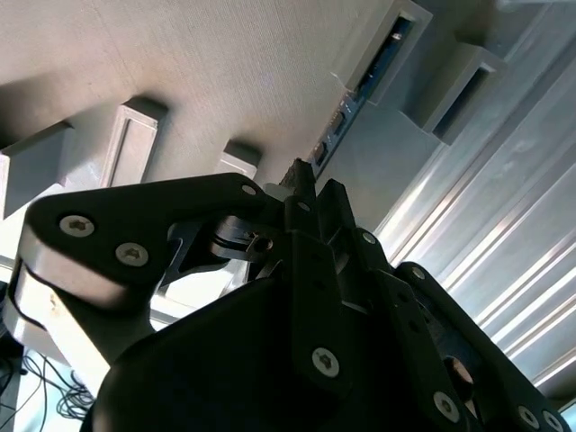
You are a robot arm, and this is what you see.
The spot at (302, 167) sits 15.2 cm from the camera.
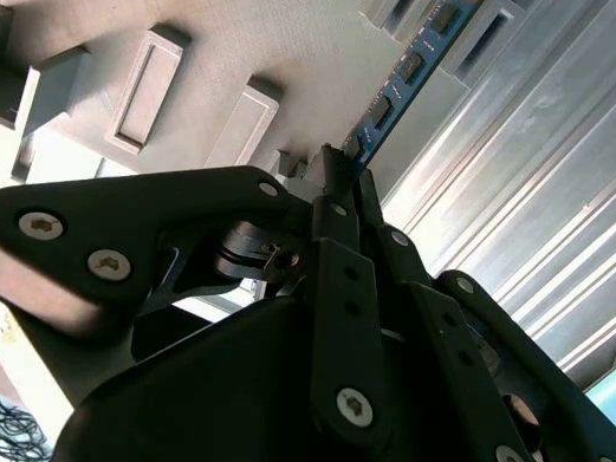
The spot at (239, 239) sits 11.2 cm from the camera.
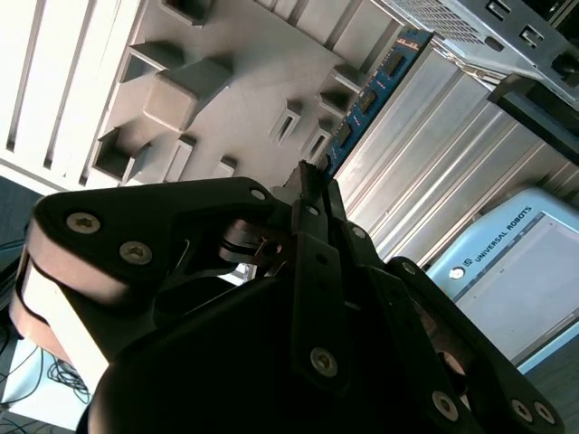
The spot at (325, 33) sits 32.1 cm from the camera.
